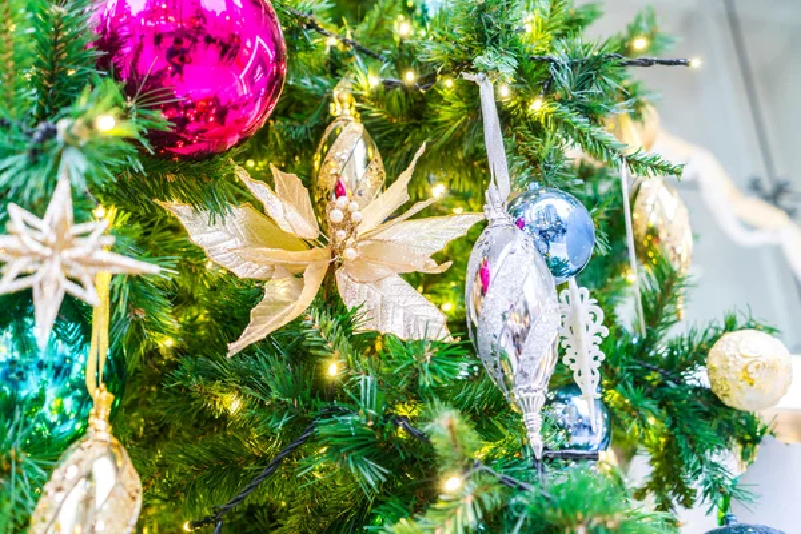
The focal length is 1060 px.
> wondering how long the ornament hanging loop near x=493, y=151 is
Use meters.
About 0.105 m
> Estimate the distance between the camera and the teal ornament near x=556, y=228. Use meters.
About 0.814 m
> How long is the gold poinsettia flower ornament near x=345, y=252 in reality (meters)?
About 0.219 m
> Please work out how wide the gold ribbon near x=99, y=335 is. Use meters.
About 0.009 m
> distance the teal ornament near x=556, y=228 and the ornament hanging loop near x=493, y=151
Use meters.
About 0.094 m
